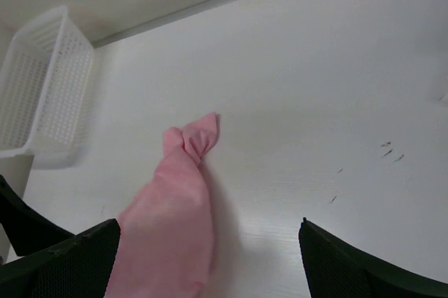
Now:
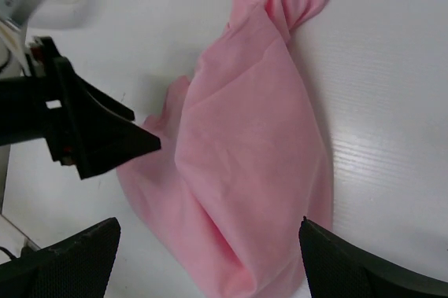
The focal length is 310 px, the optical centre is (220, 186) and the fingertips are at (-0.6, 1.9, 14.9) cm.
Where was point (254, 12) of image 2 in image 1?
[175, 148]
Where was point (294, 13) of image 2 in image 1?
[199, 148]
